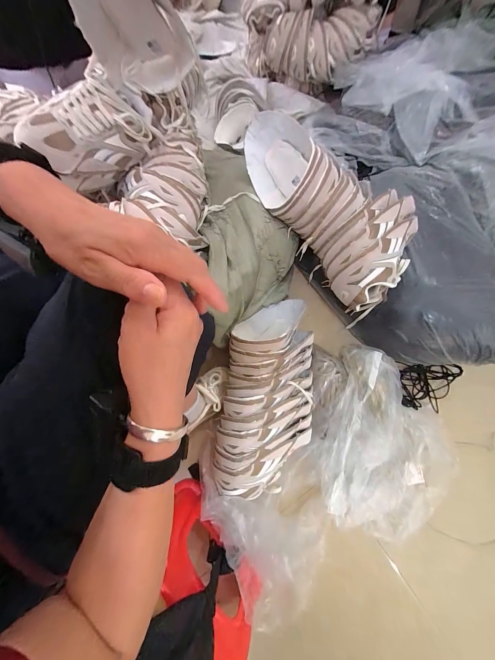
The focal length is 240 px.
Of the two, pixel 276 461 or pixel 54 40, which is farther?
pixel 54 40

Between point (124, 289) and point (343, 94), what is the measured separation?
43.00 inches

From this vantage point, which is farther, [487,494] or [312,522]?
[487,494]

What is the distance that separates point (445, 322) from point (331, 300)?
0.847 ft

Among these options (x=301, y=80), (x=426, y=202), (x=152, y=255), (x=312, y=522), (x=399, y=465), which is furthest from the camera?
(x=301, y=80)

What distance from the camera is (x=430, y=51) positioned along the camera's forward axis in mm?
691

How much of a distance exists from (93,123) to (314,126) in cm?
62.4

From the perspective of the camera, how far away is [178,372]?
0.190m

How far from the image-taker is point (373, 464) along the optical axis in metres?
0.520

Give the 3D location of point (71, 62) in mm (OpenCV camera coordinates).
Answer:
(-530, -805, 726)

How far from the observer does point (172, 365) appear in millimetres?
186

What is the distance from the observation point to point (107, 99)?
1.361ft

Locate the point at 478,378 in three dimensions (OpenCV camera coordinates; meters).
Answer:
(0.656, 0.137, 0.684)

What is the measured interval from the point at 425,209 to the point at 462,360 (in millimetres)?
390

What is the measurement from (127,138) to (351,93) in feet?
2.620

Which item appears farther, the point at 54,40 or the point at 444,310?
the point at 54,40

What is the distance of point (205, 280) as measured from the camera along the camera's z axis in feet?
0.647

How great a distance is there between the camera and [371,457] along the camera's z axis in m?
0.526

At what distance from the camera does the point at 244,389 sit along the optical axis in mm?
543

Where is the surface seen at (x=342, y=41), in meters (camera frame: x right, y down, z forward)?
(0.313, -0.953, 0.799)

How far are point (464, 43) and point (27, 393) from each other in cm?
132.6

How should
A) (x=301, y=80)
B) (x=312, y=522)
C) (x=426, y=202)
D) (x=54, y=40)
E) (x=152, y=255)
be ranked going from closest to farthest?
(x=152, y=255)
(x=312, y=522)
(x=426, y=202)
(x=54, y=40)
(x=301, y=80)

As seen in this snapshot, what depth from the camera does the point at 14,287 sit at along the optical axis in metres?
0.299
